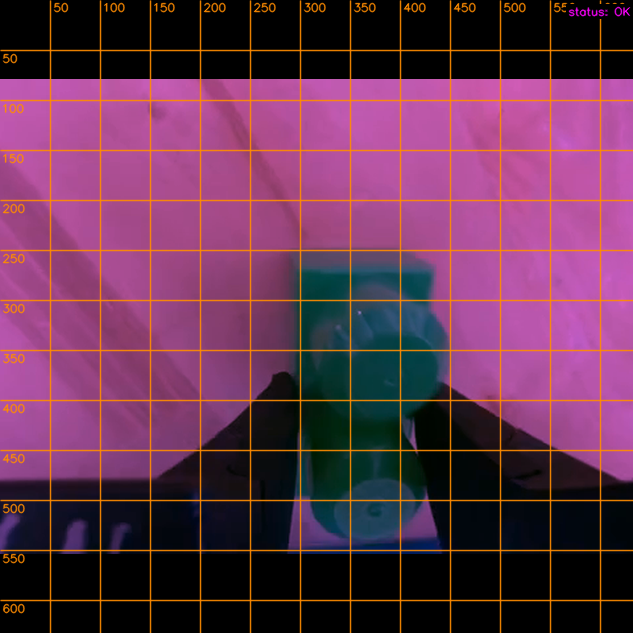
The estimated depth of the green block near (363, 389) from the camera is 8.0cm.
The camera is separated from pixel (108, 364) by 11.1cm.
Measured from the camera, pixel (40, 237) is 9.7cm away.
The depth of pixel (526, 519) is 5.6cm.
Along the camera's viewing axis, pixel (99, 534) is 3.5cm out.
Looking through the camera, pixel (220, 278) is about 10.7cm away.
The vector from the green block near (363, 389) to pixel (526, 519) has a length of 3.3cm.
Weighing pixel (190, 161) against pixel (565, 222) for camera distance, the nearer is pixel (190, 161).
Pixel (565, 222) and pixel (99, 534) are 12.7cm apart.
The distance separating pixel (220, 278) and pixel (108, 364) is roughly 3.8cm.
